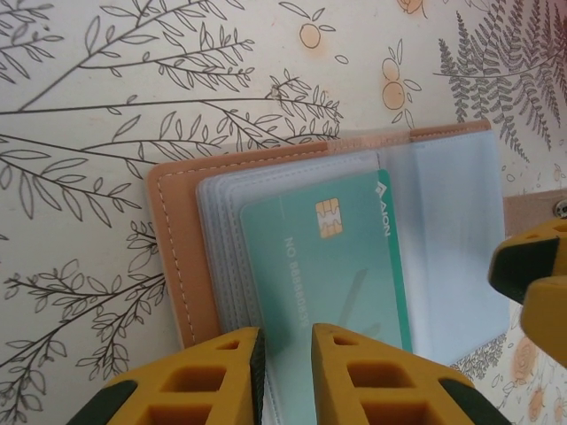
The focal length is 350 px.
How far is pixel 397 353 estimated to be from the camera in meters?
0.07

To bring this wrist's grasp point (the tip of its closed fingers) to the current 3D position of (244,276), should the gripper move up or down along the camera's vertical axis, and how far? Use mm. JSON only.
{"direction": "up", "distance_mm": 18}

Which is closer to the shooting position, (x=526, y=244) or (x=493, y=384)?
(x=526, y=244)

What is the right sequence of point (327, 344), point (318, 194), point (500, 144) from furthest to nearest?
point (500, 144) > point (318, 194) > point (327, 344)

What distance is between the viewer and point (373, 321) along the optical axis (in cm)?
11.4

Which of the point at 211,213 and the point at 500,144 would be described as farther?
the point at 500,144

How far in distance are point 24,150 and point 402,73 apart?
130 millimetres

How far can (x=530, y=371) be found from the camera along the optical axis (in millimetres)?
213

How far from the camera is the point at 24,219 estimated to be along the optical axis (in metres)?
0.08

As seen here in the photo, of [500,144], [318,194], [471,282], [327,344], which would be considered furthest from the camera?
[500,144]

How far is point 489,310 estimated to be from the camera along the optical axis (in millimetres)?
166

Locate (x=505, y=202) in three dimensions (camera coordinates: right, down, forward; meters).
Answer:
(0.121, -0.006, 0.186)

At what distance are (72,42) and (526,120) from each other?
0.22 meters

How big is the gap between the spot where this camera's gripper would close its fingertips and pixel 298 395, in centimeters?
2.1

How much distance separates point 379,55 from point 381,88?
0.49 inches

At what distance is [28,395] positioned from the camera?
79 mm

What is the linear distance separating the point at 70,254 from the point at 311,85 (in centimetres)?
8.7

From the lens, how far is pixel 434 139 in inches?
5.69

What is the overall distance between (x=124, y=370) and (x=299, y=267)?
0.05 m

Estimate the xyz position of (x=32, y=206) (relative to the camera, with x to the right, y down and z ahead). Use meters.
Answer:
(-0.056, -0.001, 0.078)

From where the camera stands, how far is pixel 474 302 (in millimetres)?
159

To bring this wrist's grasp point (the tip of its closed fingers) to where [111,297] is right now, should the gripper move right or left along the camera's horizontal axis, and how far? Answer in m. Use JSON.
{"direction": "left", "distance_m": 0.044}

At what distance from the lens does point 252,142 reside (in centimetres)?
10.6

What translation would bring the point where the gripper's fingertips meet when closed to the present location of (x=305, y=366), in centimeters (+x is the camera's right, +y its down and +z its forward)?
(0.6, 1.0, 0.9)

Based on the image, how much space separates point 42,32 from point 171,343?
82 millimetres

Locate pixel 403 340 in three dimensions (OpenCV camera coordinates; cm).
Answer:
(4.4, 4.5, 12.2)

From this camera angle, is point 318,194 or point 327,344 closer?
point 327,344
